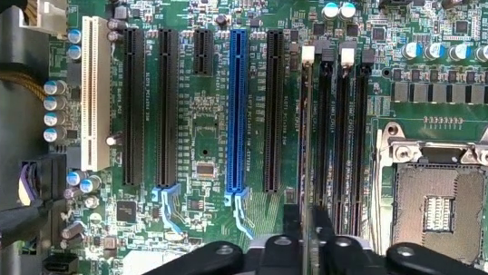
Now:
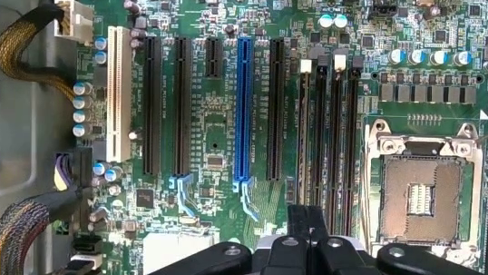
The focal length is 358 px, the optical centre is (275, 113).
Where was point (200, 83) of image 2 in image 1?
[187, 81]
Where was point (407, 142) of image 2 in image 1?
[424, 148]
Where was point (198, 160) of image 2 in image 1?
[186, 168]
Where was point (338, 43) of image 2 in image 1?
[345, 35]
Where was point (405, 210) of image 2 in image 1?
[420, 225]
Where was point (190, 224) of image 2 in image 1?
[177, 241]
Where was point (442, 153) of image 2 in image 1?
[463, 161]
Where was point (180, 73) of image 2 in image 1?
[164, 70]
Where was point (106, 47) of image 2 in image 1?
[81, 40]
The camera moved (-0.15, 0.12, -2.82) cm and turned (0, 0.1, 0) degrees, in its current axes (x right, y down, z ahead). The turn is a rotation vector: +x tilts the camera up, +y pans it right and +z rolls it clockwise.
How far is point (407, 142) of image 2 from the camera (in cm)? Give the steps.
In image 1: (424, 148)
Lens distortion: small
Without the rotation = (424, 148) rotated by (0, -0.1, 0) degrees = (423, 148)
Shift in x = 423 - 407 = 16 px
Pixels from centre = 423 - 275 = 148 px
Depth = (focal length · move right - pixels from centre · move ahead) / shift = (358 · (-0.15) - 148 · (-2.82)) / 16 = (-53.7 - (-417.36)) / 16 = 363.66 / 16 = 22.7 cm
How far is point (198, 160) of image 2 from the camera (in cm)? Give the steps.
In image 1: (186, 168)
Lens distortion: small
Without the rotation = (186, 168) rotated by (0, -0.1, 0) degrees = (185, 168)
Shift in x = 185 - 198 = -13 px
Pixels from centre = 185 - 275 = -90 px
Depth = (focal length · move right - pixels from centre · move ahead) / shift = (358 · (-0.15) - (-90) · (-2.82)) / (-13) = (-53.7 - 253.8) / (-13) = -307.5 / (-13) = 23.7 cm
